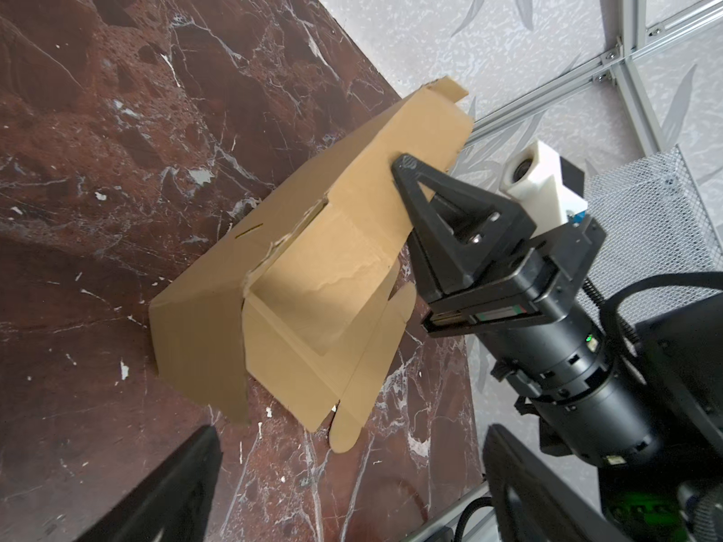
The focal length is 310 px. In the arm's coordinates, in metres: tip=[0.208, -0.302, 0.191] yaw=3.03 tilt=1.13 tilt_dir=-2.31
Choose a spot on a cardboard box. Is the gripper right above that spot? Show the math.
Cardboard box: at (279, 307)
Spot straight below the gripper: (143, 414)
Offset right in the image ≈ 0.004 m
Offset up in the image ≈ 0.048 m
Image right, in the arm's axes = (cos(yaw), sin(yaw)) = (cos(3.03), sin(3.03)) = (-0.994, 0.111)
Image up, in the arm's axes = (-sin(yaw), cos(yaw)) = (-0.111, -0.994)
Move = offset right * image right + offset up * image up = 0.004 * (-0.994, 0.111) + 0.048 * (-0.111, -0.994) = (-0.009, -0.047) m
Goal = tip + move = (0.208, -0.302) + (-0.009, -0.047) = (0.199, -0.349) m
Distance to move = sqrt((-0.009)^2 + (-0.047)^2) = 0.048 m
Lined up (within 0.02 m)? 0.048 >= 0.02, so no
